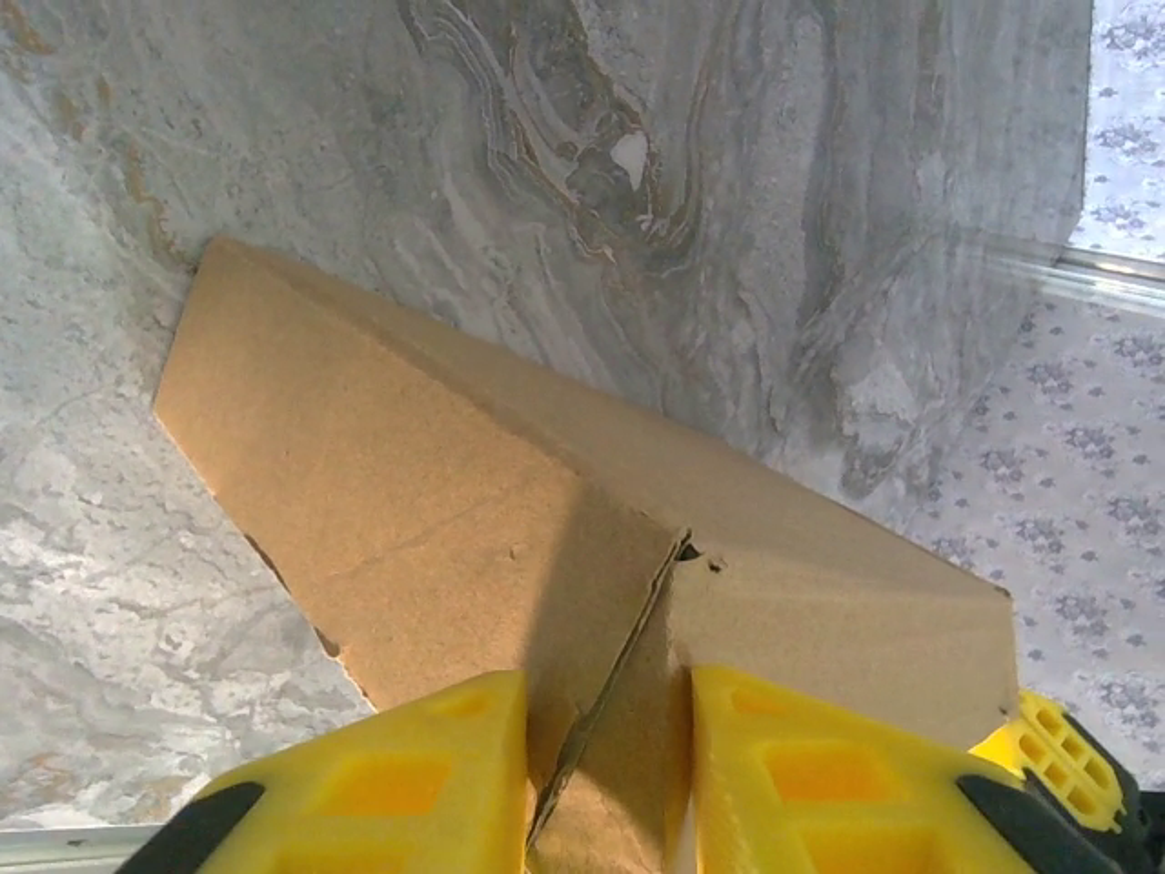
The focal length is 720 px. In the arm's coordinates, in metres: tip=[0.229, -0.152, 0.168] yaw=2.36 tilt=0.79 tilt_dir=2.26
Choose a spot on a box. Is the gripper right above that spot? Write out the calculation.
Box: pixel (417, 494)
Where the gripper would land: (595, 701)
Error right in the image ≈ 0.004 m
Error up in the image ≈ 0.009 m
Image right, in the arm's axes = (cos(yaw), sin(yaw)) = (cos(2.36), sin(2.36)) = (-0.710, 0.704)
Image up, in the arm's axes = (-sin(yaw), cos(yaw)) = (-0.704, -0.710)
Move = error right * image right + error up * image up = 0.004 * (-0.710, 0.704) + 0.009 * (-0.704, -0.710) = (-0.009, -0.004) m
New position = tip + move = (0.229, -0.152) + (-0.009, -0.004) = (0.220, -0.156) m
Length of the move = sqrt((-0.009)^2 + (-0.004)^2) = 0.010 m
Lined up (within 0.02 m)? 0.010 < 0.02, so yes
